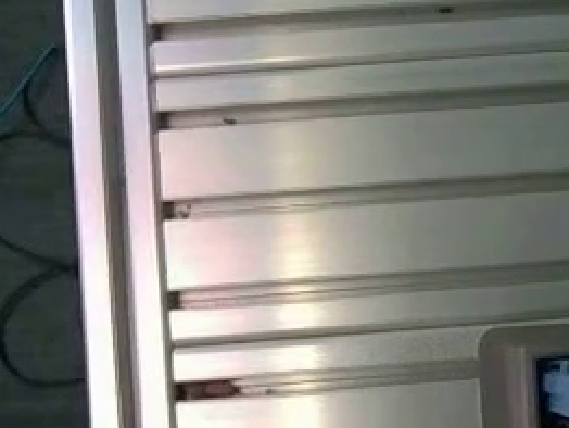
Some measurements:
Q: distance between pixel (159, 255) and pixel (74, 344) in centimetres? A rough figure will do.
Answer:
~91 centimetres
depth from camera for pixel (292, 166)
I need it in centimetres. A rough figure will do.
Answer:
~39 centimetres
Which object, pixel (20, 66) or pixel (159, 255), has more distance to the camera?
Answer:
Pixel (20, 66)
